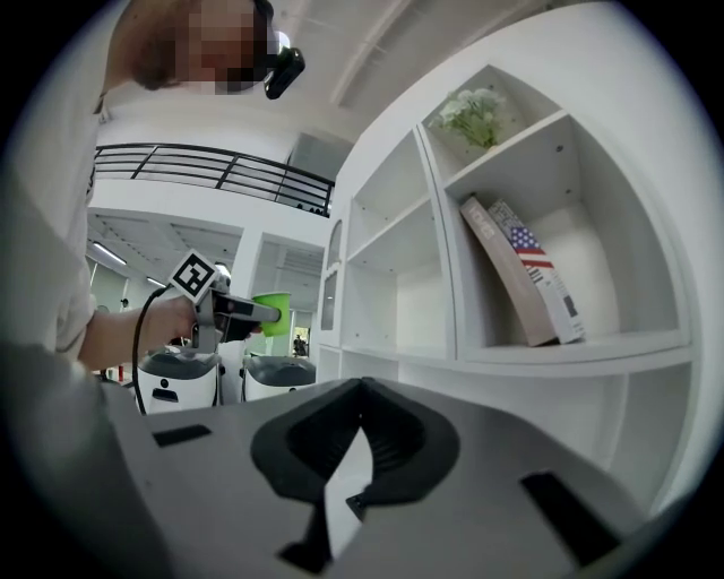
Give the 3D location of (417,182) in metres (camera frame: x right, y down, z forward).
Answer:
(0.221, -0.432, 0.592)

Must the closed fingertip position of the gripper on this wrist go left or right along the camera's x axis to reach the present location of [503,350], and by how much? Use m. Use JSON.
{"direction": "right", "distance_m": 0.194}

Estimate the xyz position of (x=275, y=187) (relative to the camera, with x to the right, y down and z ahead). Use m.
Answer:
(-1.280, -1.542, 2.128)

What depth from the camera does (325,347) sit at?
27.90 inches

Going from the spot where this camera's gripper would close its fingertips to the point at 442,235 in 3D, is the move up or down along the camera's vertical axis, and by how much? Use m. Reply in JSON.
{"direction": "up", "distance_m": 0.151}

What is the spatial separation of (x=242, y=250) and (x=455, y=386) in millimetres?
2058

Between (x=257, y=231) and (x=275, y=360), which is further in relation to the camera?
(x=257, y=231)

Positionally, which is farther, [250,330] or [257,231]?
[257,231]

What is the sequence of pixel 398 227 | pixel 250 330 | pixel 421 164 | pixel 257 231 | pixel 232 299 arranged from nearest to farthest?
pixel 232 299 → pixel 250 330 → pixel 398 227 → pixel 421 164 → pixel 257 231

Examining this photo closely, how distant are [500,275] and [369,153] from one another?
5.321ft

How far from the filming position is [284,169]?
84.88 inches

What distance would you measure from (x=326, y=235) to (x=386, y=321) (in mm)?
1730

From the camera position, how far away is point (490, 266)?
30.0 centimetres

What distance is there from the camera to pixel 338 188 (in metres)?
1.982

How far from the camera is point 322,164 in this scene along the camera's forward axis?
308.2 centimetres

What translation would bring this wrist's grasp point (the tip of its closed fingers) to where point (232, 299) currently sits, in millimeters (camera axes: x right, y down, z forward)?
(-197, -41, 124)

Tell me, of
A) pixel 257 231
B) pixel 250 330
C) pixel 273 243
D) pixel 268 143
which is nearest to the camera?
pixel 250 330

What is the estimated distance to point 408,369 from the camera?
609 millimetres

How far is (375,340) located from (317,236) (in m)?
1.747

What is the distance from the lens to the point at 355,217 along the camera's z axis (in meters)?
0.699

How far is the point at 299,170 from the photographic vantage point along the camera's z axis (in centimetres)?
227.2

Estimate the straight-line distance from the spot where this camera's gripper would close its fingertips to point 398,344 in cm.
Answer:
59.6

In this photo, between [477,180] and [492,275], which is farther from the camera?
[492,275]

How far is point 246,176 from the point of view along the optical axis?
6.051 feet

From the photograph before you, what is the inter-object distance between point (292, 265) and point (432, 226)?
2.862 meters

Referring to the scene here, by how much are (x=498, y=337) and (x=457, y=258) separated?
176 millimetres

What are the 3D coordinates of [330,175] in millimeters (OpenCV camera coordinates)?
(-665, -2455, 3181)
